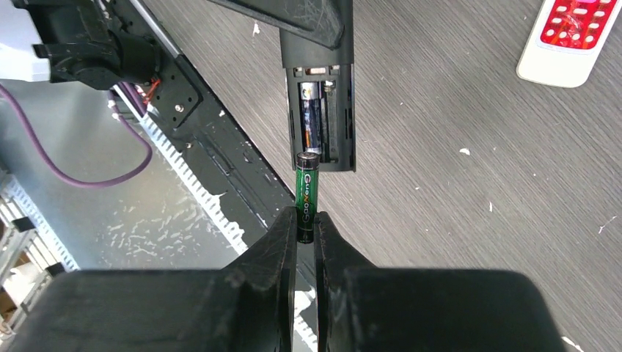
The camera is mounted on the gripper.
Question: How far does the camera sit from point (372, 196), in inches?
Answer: Somewhere near 14.8 in.

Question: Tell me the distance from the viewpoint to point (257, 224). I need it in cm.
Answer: About 43.9 cm.

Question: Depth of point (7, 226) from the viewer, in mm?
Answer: Approximately 668 mm.

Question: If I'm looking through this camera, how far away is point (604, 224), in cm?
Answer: It's 29.8 cm away.

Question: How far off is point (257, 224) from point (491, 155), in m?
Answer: Somewhere around 0.298 m.

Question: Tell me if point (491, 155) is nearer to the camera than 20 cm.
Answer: no

